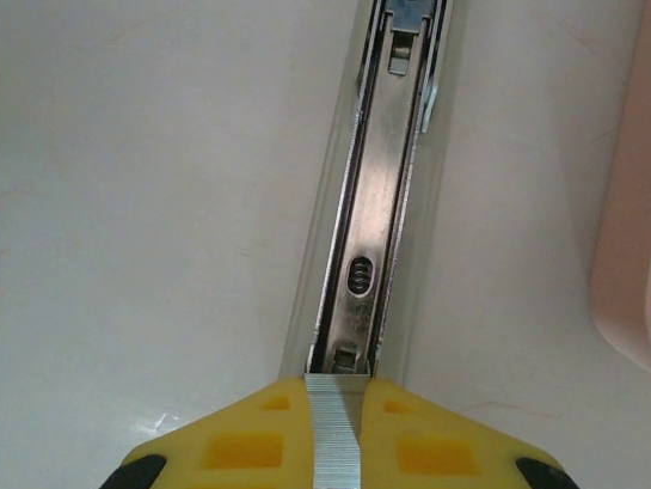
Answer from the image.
### Say which is nearer to the lens: the point at <615, 317> or the point at <527, 463>.
a) the point at <615, 317>
b) the point at <527, 463>
b

### Camera distance of the point at <47, 416>?
a) 5.9 inches
b) 2.8 inches
c) 12.4 inches
a

### In three-dimensional space, how far apart are the point at <251, 360> and the point at <47, 416>?
a) 6.4 inches
b) 4.2 inches
c) 2.7 inches
c

### Is the point at <295, 249> out past 3 inches from the camera?
a) No
b) Yes
b

